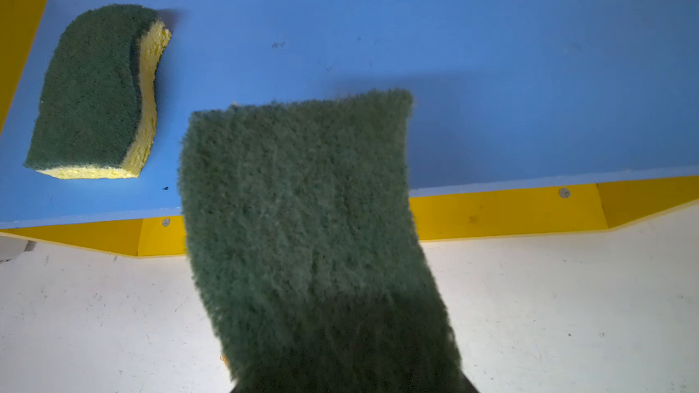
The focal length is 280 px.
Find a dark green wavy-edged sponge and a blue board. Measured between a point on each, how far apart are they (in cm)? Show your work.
Dark green wavy-edged sponge: pixel (94, 131), depth ~ 16.6 cm
Blue board: pixel (571, 79), depth ~ 15.4 cm
Offset in the image plane ~ 28.0 cm
Depth offset = 16.6 - 15.4 = 1.2 cm
Distance = sqrt(offset in the image plane**2 + depth offset**2) = sqrt(28.0**2 + 1.2**2) = 28.0 cm
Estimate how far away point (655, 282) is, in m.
0.246
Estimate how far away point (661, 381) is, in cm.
22.8
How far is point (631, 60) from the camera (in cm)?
15.2
